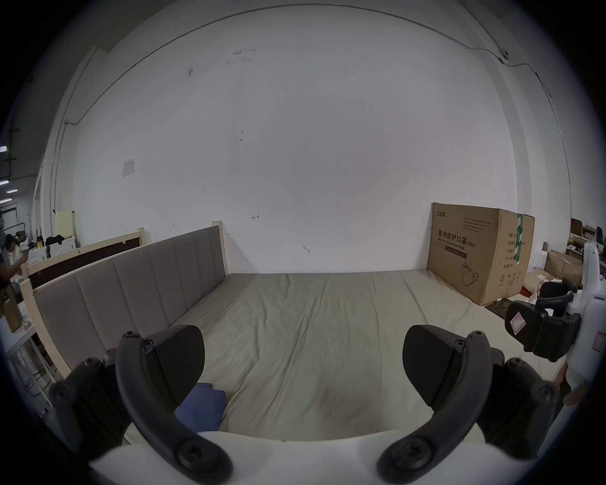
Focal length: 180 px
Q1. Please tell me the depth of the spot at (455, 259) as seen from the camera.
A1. 83.2 centimetres

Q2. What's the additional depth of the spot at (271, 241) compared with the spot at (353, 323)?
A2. 53.4 centimetres

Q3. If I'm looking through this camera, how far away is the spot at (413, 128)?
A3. 94.4 centimetres

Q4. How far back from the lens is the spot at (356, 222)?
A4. 112.5 centimetres

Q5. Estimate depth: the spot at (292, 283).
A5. 104.4 centimetres

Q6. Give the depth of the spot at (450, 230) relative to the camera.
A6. 88.5 centimetres

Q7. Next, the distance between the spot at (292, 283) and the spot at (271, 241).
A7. 32.0 centimetres

